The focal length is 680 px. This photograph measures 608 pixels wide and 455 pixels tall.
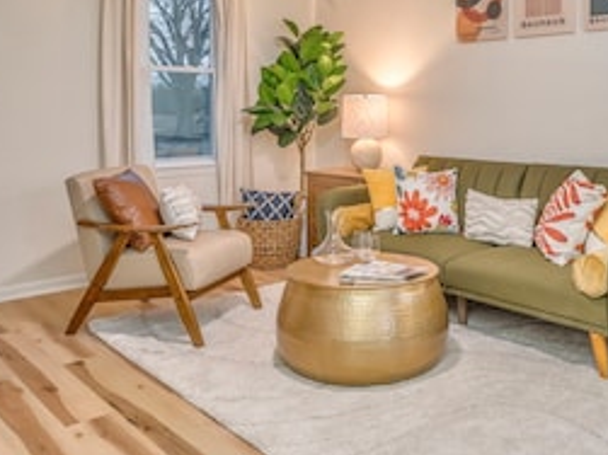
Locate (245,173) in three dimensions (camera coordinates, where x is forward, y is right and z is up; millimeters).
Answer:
(5058, -401, 419)

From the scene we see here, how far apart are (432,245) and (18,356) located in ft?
6.52

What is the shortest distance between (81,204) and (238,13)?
1.96 m

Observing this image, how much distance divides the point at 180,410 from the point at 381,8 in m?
3.10

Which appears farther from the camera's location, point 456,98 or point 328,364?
point 456,98

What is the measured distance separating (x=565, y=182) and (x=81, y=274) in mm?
3019

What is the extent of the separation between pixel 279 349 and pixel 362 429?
65 cm

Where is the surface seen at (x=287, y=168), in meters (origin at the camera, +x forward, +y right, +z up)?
(5.35, -0.11, 0.48)

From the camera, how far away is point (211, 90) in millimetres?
4902

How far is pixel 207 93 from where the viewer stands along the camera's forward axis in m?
4.92

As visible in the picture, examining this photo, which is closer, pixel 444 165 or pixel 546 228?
pixel 546 228

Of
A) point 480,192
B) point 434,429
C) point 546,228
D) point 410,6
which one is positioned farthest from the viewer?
point 410,6

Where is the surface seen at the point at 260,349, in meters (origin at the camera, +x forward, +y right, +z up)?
(3.26, -0.18, -0.53)

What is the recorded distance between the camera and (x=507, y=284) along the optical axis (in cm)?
302

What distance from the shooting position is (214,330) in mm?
3549

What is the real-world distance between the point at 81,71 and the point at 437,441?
3204 mm

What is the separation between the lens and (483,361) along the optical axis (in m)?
3.00

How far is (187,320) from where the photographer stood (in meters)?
3.35

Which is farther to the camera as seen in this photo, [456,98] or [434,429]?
[456,98]

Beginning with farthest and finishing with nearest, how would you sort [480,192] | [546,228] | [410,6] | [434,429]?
[410,6] → [480,192] → [546,228] → [434,429]

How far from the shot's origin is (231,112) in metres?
4.86

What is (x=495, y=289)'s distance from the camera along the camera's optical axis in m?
3.09

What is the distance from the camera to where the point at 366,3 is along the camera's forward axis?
15.7ft
